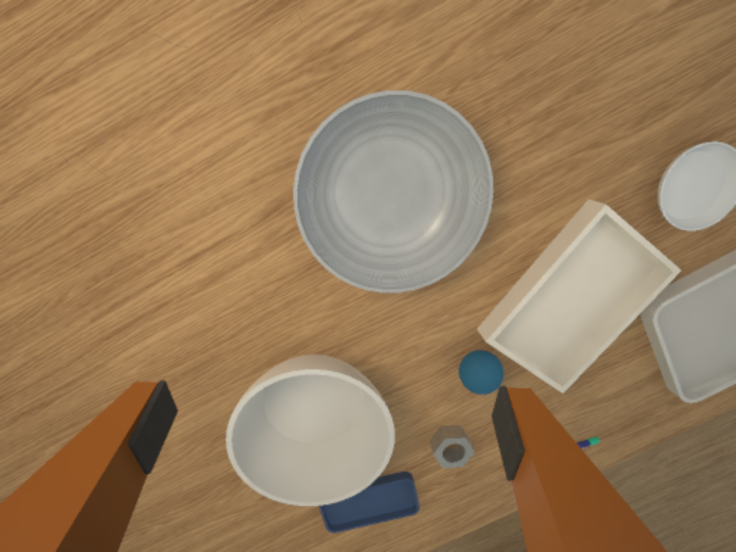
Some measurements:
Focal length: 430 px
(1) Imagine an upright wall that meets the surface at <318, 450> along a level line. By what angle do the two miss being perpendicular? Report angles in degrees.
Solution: Approx. 63 degrees.
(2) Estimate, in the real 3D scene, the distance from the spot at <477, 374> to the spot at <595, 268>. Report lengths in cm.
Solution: Approx. 15.2 cm.
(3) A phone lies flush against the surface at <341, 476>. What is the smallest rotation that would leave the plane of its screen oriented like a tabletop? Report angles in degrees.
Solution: Approx. 75 degrees.
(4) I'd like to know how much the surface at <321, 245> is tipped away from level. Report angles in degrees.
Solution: Approx. 56 degrees.
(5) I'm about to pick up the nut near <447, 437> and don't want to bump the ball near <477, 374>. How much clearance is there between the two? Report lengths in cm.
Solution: Approx. 5.8 cm.
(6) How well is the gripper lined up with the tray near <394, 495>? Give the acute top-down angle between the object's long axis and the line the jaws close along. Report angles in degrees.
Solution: Approx. 12 degrees.
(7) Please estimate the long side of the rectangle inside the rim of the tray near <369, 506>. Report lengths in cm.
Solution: Approx. 10.3 cm.
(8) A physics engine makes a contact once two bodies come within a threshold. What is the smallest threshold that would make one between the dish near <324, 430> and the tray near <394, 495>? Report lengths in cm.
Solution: Approx. 5.2 cm.
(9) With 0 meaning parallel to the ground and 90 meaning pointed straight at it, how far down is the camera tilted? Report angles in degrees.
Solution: Approx. 70 degrees.
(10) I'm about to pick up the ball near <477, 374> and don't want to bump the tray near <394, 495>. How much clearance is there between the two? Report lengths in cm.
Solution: Approx. 13.2 cm.
